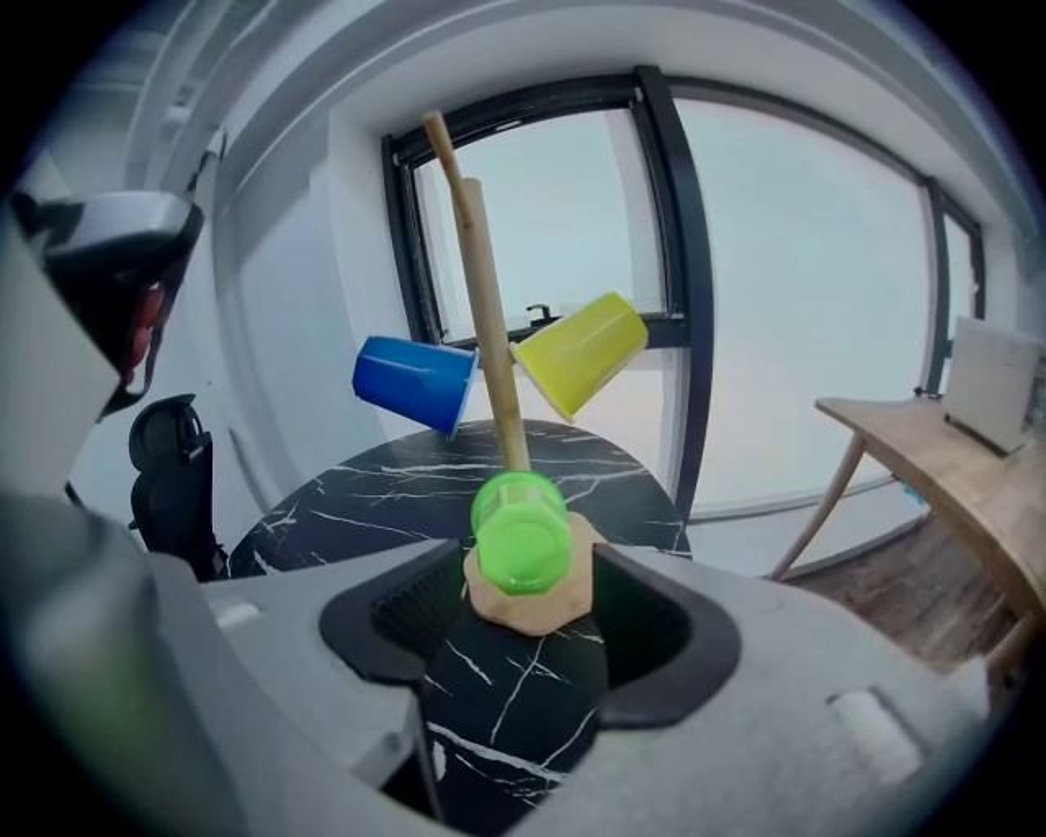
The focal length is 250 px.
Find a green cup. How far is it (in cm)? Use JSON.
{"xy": [520, 532], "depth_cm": 11.1}
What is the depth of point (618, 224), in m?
0.64
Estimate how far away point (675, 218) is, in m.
0.52
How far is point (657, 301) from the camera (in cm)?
70.8
